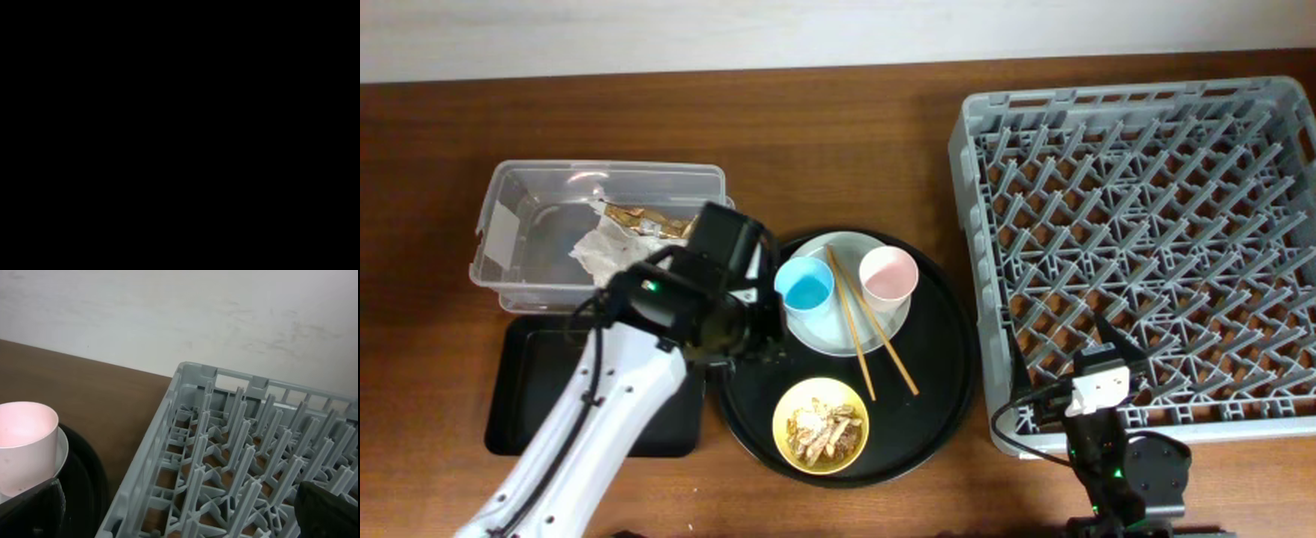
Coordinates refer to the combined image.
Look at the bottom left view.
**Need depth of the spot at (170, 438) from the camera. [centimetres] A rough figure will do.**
approximately 39 centimetres

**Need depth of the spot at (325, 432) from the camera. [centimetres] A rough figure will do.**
approximately 42 centimetres

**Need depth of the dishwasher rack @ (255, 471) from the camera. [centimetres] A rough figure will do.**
approximately 35 centimetres

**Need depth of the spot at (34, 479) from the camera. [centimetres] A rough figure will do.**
approximately 24 centimetres

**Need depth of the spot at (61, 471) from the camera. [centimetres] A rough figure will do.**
approximately 30 centimetres

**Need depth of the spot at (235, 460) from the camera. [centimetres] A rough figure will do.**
approximately 34 centimetres

